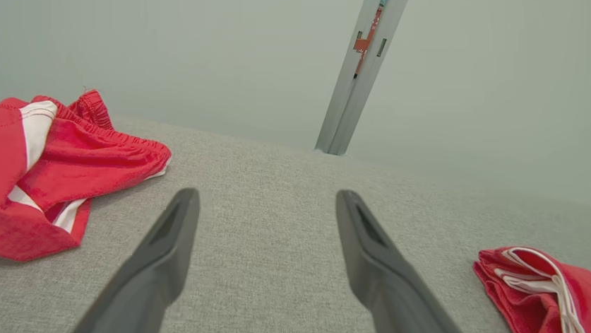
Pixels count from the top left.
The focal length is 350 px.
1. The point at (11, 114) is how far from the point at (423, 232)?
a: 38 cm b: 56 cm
a
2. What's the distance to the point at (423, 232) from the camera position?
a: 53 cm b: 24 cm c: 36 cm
c
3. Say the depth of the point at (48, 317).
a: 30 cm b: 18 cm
b
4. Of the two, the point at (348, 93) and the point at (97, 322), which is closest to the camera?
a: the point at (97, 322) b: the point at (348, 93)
a
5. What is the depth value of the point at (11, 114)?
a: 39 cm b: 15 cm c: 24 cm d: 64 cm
c
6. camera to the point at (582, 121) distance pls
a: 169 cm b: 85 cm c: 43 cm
b
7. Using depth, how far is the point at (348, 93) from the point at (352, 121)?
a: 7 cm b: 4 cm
a
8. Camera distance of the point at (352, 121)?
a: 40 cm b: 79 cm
b
